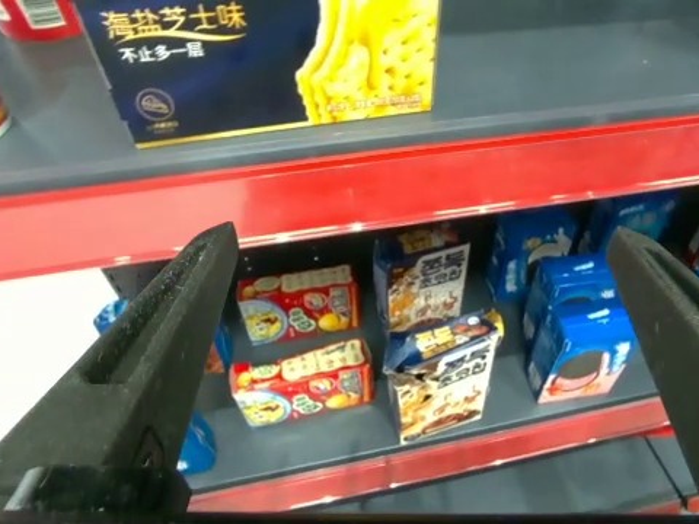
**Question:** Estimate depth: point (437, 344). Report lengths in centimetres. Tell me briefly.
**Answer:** 46.4 centimetres.

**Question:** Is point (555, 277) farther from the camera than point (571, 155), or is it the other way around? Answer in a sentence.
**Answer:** I'd go with point (555, 277).

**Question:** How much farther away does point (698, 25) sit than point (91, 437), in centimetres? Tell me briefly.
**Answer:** About 25.1 centimetres.

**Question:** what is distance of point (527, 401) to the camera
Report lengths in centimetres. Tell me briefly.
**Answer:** Estimated at 57.0 centimetres.

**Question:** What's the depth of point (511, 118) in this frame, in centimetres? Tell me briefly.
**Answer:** 24.6 centimetres from the camera.

